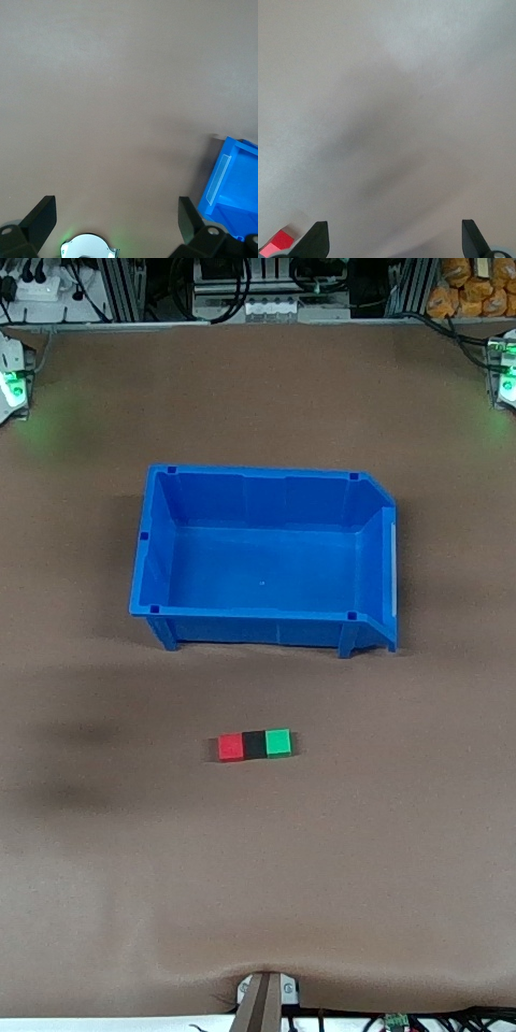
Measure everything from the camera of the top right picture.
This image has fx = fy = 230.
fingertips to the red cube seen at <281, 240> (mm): 375
